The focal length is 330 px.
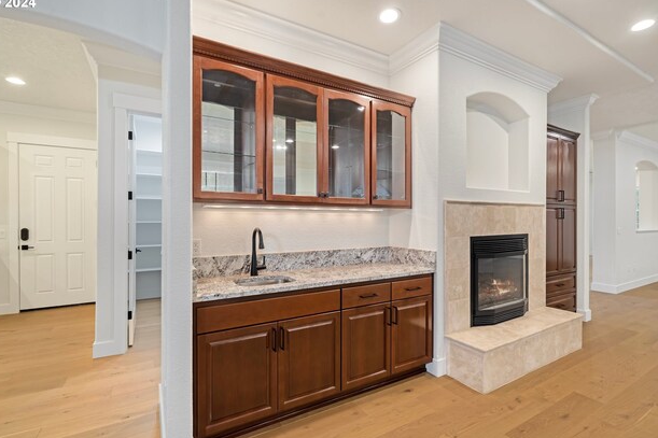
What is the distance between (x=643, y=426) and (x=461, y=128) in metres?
2.56

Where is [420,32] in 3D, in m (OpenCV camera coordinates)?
(0.81, -1.65, 2.93)

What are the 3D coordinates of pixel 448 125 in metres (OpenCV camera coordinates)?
(1.09, -0.85, 2.98)

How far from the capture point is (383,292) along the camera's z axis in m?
2.59

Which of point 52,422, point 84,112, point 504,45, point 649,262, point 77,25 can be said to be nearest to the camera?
point 77,25

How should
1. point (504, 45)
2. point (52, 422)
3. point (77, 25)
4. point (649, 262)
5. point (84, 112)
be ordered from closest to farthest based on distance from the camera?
point (77, 25), point (52, 422), point (504, 45), point (84, 112), point (649, 262)

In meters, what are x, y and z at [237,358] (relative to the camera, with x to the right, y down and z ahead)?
(-0.55, 0.85, 1.98)

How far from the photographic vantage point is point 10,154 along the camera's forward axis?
15.3 ft

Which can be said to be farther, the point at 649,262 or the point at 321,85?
the point at 649,262

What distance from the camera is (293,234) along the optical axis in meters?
2.91

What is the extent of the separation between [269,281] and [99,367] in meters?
1.97

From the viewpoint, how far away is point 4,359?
10.4 ft

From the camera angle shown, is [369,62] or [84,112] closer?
[369,62]

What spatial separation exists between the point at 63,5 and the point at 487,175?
3708mm

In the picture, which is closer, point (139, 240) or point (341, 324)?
point (341, 324)

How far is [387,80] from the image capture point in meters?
3.45

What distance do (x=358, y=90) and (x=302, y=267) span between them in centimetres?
161

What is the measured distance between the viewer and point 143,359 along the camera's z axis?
3.25 m

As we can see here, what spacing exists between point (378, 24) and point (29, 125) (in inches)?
204

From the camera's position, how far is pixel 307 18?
2736 mm

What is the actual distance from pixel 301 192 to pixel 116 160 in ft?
7.27

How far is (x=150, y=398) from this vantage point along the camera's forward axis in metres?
2.54

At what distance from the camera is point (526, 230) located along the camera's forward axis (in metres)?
3.58
